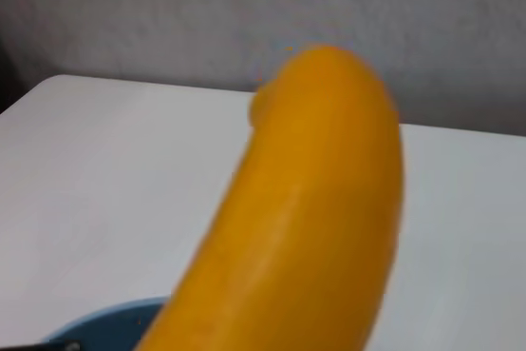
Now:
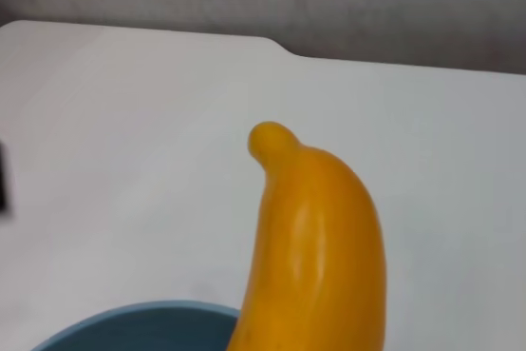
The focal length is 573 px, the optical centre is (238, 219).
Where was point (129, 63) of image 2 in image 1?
[170, 119]
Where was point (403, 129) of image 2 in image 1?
[446, 194]
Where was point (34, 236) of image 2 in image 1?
[79, 292]
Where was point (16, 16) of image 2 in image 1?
[59, 70]
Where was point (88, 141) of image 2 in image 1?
[131, 196]
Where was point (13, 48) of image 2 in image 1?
[57, 101]
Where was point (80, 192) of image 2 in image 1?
[123, 248]
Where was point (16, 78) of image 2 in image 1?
[60, 131]
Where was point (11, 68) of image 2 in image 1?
[55, 122]
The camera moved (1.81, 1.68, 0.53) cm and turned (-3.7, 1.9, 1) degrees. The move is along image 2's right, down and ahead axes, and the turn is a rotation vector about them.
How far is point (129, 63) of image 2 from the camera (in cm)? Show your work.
In image 1: (170, 119)
Lens distortion: small
With the camera's turn undone = (170, 119) rotated by (3.7, -1.9, -1) degrees = (147, 81)
Parallax in x = 147 - 129 = 18 px
Pixels from centre = 147 - 238 = -91 px
Depth = (focal length * move right - pixels from centre * move ahead) / parallax = (573 * 1.81 - (-91) * 0.53) / 18 = (1037.13 - (-48.23)) / 18 = 1085.36 / 18 = 60.3 cm
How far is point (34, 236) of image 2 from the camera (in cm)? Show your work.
In image 1: (79, 292)
Lens distortion: small
With the camera's turn undone = (79, 292) rotated by (3.7, -1.9, -1) degrees = (60, 258)
Parallax in x = 60 - 34 = 26 px
Pixels from centre = 60 - 238 = -178 px
Depth = (focal length * move right - pixels from centre * move ahead) / parallax = (573 * 1.81 - (-178) * 0.53) / 26 = (1037.13 - (-94.34)) / 26 = 1131.47 / 26 = 43.5 cm
